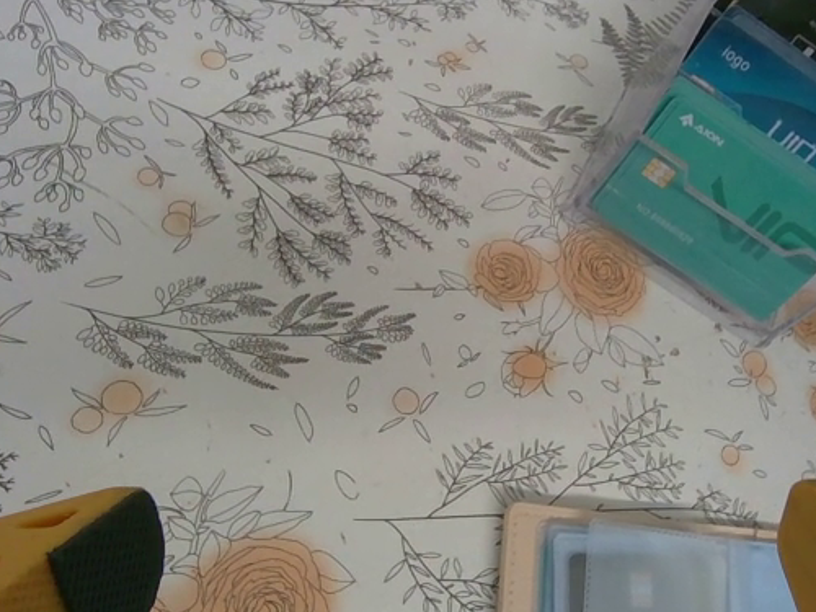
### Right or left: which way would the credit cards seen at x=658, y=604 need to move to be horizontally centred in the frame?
left

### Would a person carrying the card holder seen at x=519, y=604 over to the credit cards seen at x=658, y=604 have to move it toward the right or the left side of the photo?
right

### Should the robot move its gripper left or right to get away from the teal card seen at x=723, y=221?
left

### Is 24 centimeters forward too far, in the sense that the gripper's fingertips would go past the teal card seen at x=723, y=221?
yes

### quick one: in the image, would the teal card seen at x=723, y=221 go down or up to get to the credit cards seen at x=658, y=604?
down

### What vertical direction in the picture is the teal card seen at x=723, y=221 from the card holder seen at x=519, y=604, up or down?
up

